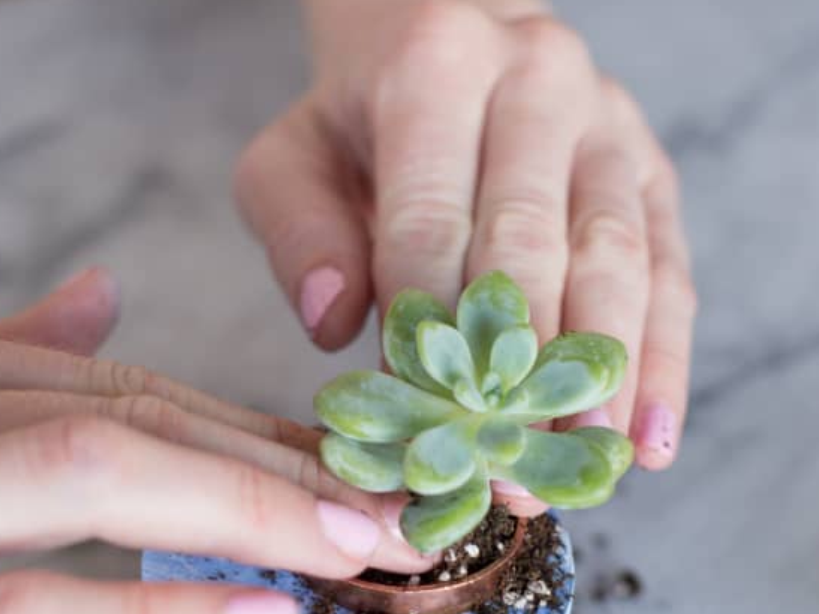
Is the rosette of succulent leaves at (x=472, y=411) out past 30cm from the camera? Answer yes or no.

Yes

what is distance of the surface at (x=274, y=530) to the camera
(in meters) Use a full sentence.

Measured from the camera, the surface at (x=274, y=530) is 0.473m away.

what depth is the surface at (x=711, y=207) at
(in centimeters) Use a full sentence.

The camera is separated from the surface at (x=711, y=207) by 72.3cm.

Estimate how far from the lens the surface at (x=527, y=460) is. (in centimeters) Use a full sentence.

The surface at (x=527, y=460) appears at a camera distance of 47.7cm.

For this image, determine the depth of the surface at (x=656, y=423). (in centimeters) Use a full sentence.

The surface at (x=656, y=423) appears at a camera distance of 54.8cm.

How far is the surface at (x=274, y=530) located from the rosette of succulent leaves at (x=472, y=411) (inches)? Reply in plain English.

Straight-line distance, the surface at (x=274, y=530) to the rosette of succulent leaves at (x=472, y=411): 1.9in.

